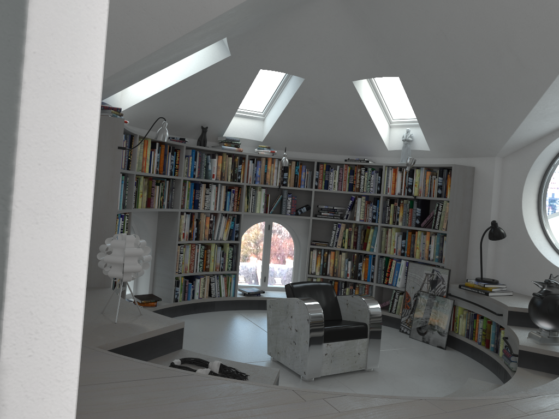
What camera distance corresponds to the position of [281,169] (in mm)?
6487

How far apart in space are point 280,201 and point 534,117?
3.33m

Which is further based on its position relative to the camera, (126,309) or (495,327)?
(495,327)

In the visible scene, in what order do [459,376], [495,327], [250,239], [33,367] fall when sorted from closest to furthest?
[33,367]
[459,376]
[495,327]
[250,239]

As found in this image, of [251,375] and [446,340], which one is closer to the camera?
[251,375]

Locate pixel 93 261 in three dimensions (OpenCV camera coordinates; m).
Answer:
(-1.47, 0.52, 3.83)

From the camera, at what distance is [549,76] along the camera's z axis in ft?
13.2

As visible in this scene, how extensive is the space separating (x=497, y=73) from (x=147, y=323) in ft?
11.9

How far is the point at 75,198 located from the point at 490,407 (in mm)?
1942

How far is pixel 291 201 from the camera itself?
255 inches

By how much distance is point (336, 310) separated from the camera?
471cm

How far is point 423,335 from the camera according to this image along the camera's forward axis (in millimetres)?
5520

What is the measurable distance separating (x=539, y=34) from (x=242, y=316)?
433 centimetres

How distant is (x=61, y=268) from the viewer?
1.08 metres

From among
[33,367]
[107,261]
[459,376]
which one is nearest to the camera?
[33,367]

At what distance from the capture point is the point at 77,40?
3.54 feet

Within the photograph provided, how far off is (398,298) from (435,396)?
2118 millimetres

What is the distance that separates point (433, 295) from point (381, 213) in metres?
1.23

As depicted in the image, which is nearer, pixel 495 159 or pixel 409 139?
pixel 495 159

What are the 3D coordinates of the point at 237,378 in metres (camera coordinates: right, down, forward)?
(-0.23, 1.00, 2.64)

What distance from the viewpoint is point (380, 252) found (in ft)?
20.6

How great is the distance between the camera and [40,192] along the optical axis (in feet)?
3.46

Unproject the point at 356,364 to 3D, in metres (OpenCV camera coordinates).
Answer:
(0.69, 1.51, 4.31)
